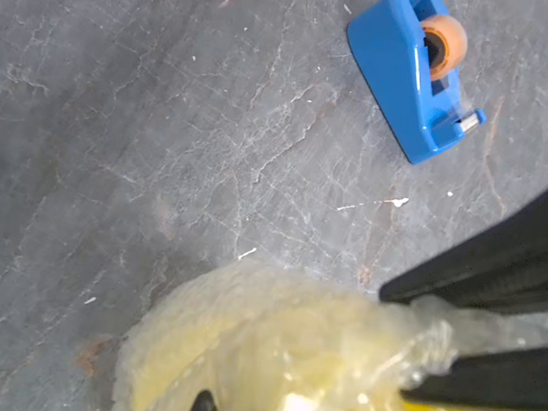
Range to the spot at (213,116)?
About 0.258 meters.
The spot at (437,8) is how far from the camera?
About 0.302 meters.
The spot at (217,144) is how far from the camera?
About 0.256 meters.
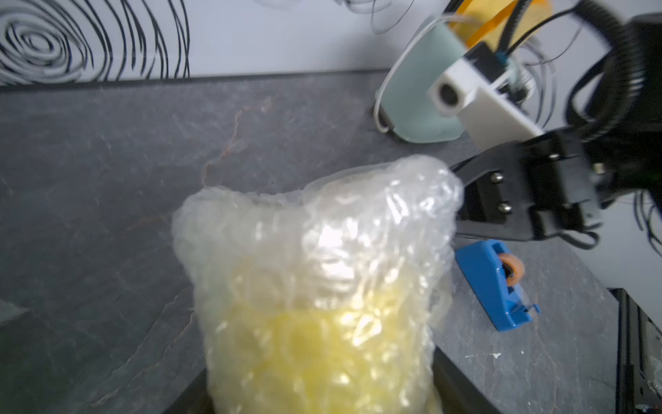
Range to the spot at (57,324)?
About 0.169 meters.
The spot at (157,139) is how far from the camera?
About 0.265 meters.
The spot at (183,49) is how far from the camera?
About 0.320 meters.
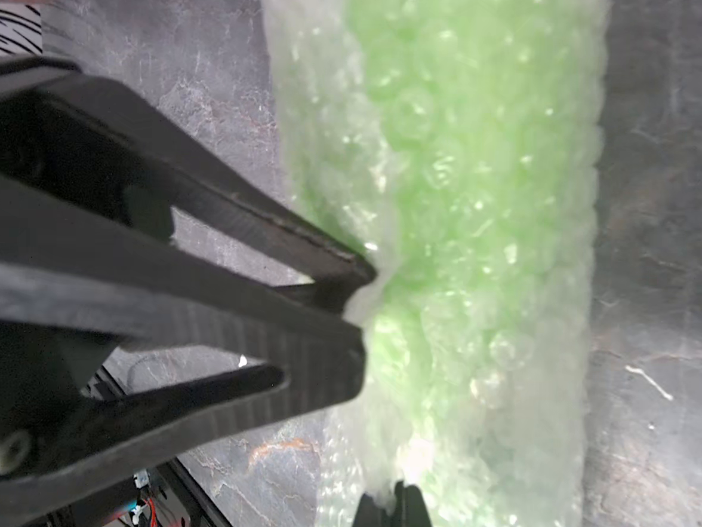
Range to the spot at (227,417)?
About 0.084 meters.
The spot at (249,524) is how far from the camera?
About 0.305 meters.
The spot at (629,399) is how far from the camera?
About 0.127 meters.
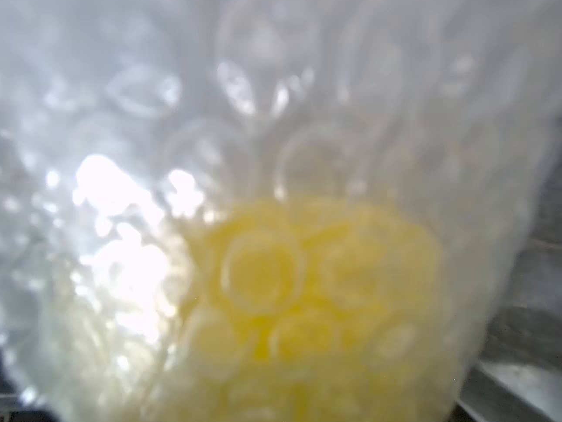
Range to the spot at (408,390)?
About 0.067 meters.
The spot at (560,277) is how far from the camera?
About 0.069 meters.
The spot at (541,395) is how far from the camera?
About 0.076 meters.
